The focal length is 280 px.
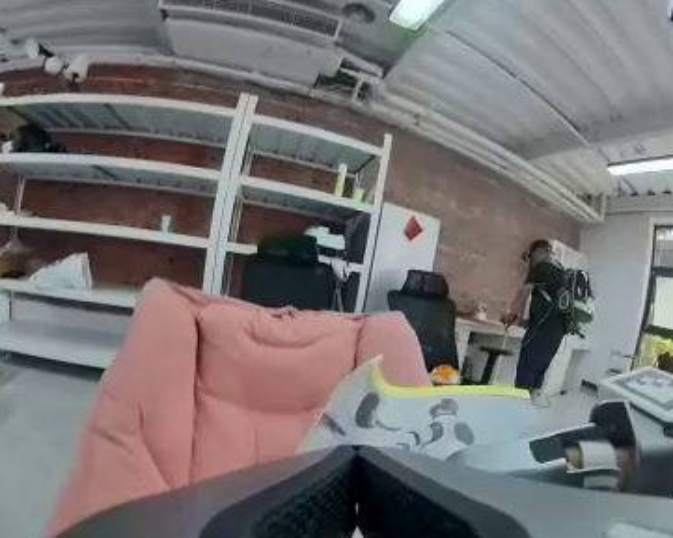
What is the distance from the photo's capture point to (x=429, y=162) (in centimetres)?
267.6

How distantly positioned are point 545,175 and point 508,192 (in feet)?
2.022

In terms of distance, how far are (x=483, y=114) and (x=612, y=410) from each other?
3468mm

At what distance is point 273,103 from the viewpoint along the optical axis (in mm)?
2197

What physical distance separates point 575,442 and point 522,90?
124.13 inches

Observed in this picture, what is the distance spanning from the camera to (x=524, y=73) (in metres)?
2.328

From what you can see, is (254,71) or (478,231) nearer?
(254,71)

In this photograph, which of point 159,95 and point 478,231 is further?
point 478,231

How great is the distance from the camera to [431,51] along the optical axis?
2.118 meters

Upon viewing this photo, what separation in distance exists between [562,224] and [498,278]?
1.457 meters

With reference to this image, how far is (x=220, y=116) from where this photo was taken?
71.24 inches

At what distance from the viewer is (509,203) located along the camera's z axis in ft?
9.869

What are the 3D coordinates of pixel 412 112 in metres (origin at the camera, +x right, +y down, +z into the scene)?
(0.671, -1.444, 2.404)

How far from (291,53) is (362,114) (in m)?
0.861

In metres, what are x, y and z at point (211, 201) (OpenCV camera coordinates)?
(-1.028, -0.569, 2.260)

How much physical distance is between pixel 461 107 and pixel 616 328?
3.782m

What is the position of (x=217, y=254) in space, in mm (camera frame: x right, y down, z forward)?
(-760, -106, 1756)

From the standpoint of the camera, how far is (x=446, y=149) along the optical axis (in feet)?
8.871

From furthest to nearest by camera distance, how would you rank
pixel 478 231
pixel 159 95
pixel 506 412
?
pixel 478 231
pixel 159 95
pixel 506 412

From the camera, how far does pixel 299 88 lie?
2.164 m

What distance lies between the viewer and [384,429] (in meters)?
0.190

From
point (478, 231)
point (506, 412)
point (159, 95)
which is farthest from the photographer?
point (478, 231)

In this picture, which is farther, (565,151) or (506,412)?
(565,151)
